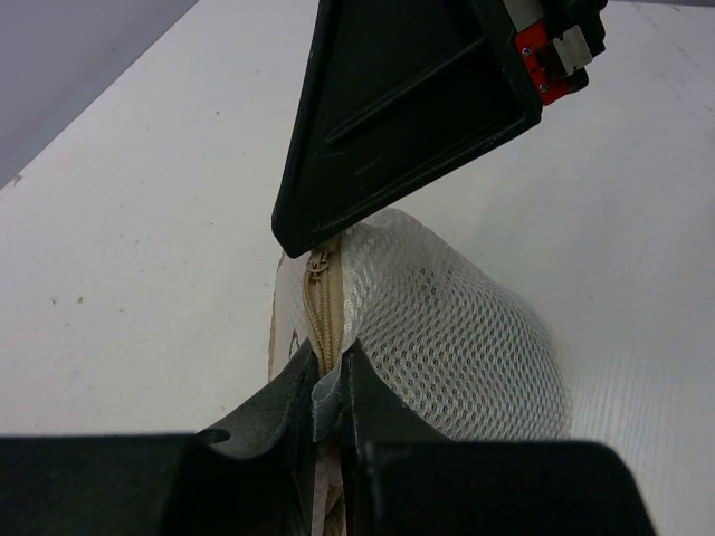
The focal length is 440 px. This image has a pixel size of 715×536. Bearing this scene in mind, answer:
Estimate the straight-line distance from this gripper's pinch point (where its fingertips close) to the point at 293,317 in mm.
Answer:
23

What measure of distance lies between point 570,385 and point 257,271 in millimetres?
254

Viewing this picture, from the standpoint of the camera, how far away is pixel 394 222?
0.185 m

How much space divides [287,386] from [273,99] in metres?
0.457

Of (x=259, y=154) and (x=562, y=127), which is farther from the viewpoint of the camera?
(x=259, y=154)

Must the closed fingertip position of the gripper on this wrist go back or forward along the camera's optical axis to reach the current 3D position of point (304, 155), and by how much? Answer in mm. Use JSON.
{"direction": "back", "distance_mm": 22}

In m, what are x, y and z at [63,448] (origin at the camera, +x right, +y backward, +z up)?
(-0.023, -0.033, -0.014)

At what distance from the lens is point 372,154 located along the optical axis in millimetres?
123

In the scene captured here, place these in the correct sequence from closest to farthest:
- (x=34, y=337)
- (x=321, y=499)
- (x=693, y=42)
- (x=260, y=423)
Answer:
1. (x=260, y=423)
2. (x=321, y=499)
3. (x=34, y=337)
4. (x=693, y=42)

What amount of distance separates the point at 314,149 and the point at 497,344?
0.431 feet

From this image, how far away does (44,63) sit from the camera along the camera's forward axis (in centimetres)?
52.4

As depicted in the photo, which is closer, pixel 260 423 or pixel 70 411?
pixel 260 423

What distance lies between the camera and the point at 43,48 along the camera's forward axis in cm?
52.0

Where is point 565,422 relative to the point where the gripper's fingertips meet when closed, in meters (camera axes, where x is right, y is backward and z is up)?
(0.130, -0.114, -0.067)

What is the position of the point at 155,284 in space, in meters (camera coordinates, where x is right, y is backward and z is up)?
(-0.184, -0.382, -0.011)

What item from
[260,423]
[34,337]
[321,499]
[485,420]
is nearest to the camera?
[260,423]

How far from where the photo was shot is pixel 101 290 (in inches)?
15.26

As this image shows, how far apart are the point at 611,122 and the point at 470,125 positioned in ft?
1.162

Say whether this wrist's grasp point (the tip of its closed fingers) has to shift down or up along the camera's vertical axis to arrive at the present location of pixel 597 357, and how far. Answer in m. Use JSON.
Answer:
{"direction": "down", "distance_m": 0.034}

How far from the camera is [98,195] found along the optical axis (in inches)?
17.85

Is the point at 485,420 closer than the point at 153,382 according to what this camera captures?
Yes

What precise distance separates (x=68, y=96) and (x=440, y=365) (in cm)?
62.2

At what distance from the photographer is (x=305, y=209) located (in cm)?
13.2

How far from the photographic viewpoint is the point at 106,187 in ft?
1.505

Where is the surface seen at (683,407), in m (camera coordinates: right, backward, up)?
(0.197, -0.266, -0.084)

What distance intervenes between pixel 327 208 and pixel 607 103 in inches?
15.36

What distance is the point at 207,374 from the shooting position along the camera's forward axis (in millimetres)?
329
